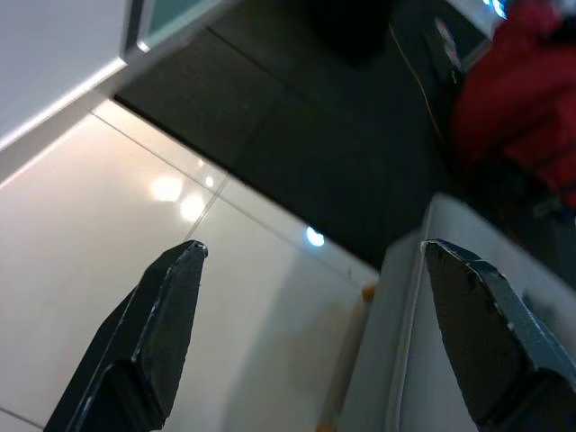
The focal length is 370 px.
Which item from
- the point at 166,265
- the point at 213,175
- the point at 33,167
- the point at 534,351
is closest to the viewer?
the point at 534,351

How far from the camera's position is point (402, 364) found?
1.706 feet

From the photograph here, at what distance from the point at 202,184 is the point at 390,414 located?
60.7cm

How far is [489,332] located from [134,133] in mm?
878

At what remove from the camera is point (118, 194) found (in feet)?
2.483

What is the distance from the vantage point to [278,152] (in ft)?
3.347

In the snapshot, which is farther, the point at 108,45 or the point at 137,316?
the point at 108,45

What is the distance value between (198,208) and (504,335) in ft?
2.620

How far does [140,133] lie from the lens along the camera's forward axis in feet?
2.753

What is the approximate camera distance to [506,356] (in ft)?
0.232

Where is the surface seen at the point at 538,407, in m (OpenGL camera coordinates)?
(0.044, -0.035, -0.066)

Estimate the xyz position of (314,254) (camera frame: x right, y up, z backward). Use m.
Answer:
(0.058, -0.100, -0.925)

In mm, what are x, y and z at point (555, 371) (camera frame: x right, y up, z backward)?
(45, -27, -63)

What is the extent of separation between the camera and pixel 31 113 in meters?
0.662

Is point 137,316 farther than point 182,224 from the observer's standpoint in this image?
No

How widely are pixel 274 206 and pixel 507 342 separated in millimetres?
865

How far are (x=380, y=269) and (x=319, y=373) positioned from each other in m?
0.344

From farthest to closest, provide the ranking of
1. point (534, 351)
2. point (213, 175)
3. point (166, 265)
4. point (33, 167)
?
point (213, 175) > point (33, 167) > point (166, 265) > point (534, 351)

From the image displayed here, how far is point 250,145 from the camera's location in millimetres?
980

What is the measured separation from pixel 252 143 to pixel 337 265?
392mm

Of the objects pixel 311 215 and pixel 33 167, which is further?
pixel 311 215

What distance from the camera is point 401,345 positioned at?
0.553 m

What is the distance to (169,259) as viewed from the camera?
0.303 feet
